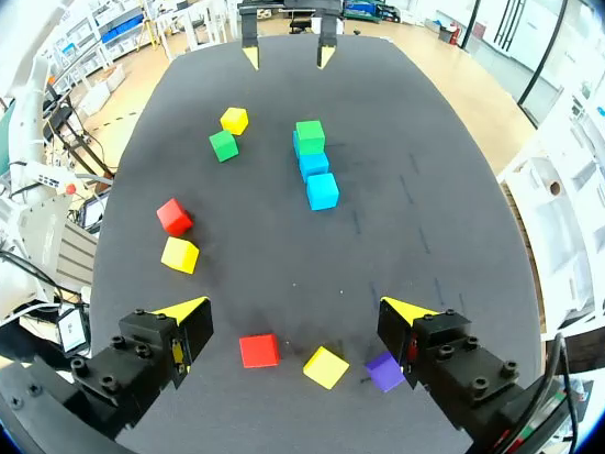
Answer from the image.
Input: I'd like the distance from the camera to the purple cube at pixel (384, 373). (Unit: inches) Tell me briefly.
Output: About 6.8 in.
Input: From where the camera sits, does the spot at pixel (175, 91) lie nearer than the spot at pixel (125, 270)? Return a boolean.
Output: false
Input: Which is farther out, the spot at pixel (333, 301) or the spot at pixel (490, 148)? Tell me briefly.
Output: The spot at pixel (490, 148), I'd say.
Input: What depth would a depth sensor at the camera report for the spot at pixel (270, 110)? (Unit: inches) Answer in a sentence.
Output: The spot at pixel (270, 110) sits about 14.0 in away.
